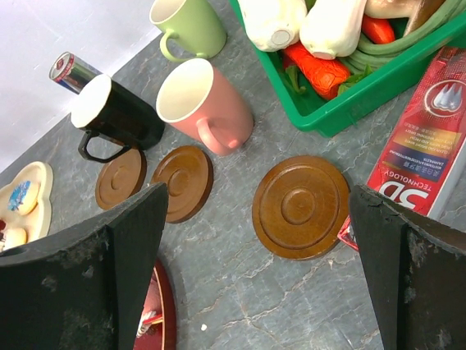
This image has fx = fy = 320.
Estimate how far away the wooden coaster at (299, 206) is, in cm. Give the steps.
Real size ≈ 10.8 cm
Opposite edges: (300, 155), (300, 260)
Size in pixels = 260 - 155 = 105 px
Depth = focal length · real size / size in pixels = 320 · 10.8 / 105 = 32.9 cm
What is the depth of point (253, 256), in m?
0.345
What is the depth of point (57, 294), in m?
0.069
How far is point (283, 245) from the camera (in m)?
0.324
